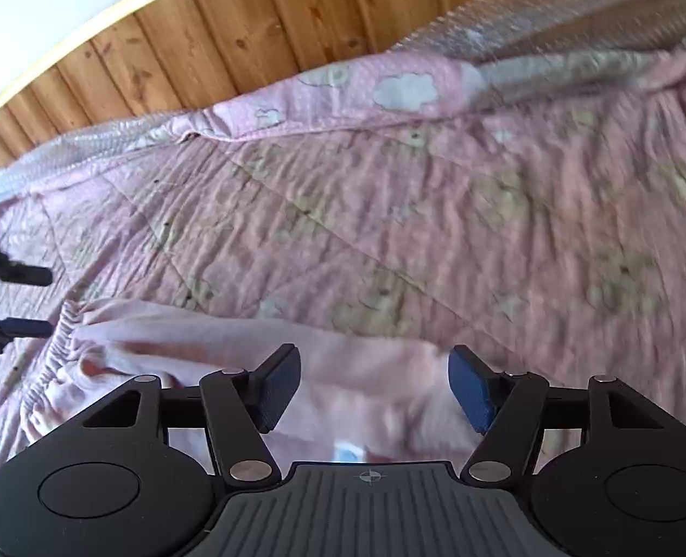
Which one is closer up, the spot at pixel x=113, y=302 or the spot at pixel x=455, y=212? spot at pixel x=455, y=212
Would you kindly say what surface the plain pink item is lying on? It is lying on a pink quilt with a pattern of pale bears.
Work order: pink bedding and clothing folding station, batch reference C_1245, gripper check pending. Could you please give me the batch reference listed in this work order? C_1245
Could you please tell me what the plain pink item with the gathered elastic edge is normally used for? Being worn as clothing
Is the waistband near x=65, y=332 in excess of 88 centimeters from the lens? no
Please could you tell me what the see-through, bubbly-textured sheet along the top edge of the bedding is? It appears to be a sheet of bubble wrap.
